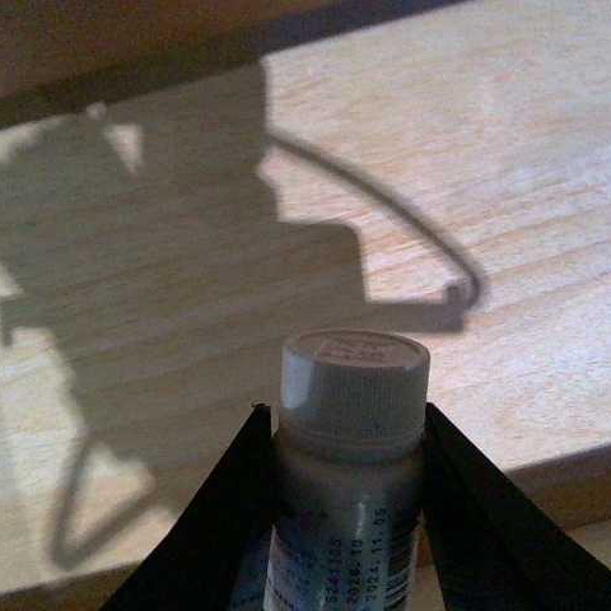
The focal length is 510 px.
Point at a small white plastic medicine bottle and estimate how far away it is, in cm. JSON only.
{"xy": [353, 385], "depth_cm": 8.1}
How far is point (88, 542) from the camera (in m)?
0.210
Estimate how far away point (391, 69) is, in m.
0.206
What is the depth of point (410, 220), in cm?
20.4
